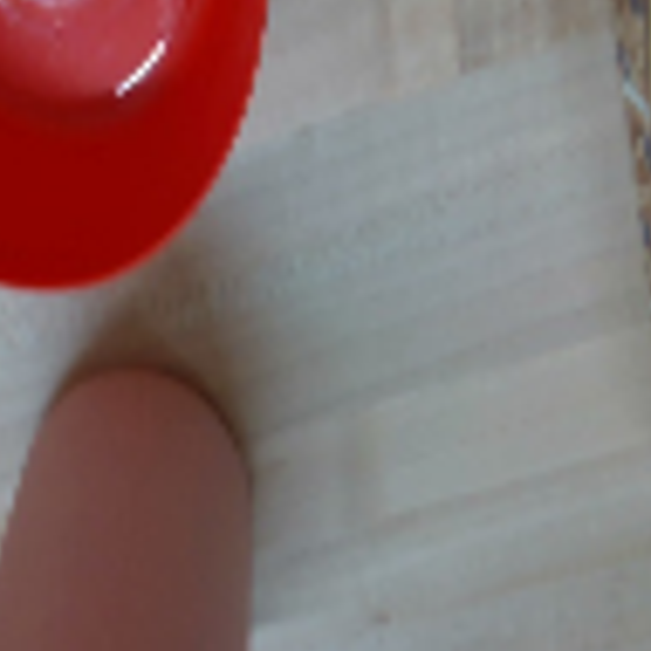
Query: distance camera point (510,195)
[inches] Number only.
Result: 9.6
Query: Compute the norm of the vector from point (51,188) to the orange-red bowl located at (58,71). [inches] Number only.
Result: 1.0
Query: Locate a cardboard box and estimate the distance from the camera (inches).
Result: not in view
